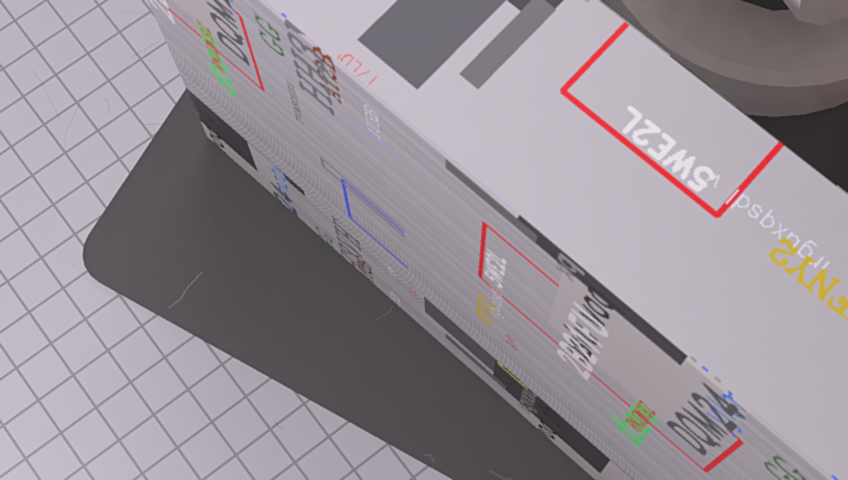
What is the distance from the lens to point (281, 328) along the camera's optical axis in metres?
0.493

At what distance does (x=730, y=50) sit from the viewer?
1.599 feet

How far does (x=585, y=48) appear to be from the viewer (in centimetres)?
31.9

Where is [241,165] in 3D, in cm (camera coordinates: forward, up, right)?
(51.1, 2.8, -7.0)

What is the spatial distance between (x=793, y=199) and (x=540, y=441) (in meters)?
0.195

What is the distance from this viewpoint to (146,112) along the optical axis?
52.3 cm

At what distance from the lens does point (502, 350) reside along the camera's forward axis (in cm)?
42.4

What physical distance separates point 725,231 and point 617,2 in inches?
8.59

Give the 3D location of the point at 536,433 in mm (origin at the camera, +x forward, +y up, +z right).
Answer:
(480, -69, 40)

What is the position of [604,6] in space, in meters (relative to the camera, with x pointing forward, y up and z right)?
(0.323, 0.056, 0.044)

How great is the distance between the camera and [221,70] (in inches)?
16.25

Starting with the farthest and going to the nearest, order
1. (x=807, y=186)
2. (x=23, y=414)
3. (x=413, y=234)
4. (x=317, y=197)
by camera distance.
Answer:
(x=23, y=414) → (x=317, y=197) → (x=413, y=234) → (x=807, y=186)

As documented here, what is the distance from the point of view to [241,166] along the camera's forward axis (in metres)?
0.512

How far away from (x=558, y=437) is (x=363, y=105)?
180mm

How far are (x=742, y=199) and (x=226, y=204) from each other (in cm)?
25.1

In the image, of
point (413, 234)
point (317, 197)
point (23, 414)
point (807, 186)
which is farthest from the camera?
point (23, 414)

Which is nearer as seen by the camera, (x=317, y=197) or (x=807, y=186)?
(x=807, y=186)

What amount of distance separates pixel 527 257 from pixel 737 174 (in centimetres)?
5.4

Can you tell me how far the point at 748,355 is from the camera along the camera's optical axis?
11.63 inches

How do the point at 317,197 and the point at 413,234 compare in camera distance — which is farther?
the point at 317,197

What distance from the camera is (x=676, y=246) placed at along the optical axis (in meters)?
0.304

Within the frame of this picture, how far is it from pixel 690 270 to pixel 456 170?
0.192ft

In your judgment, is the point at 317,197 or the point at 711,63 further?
the point at 711,63
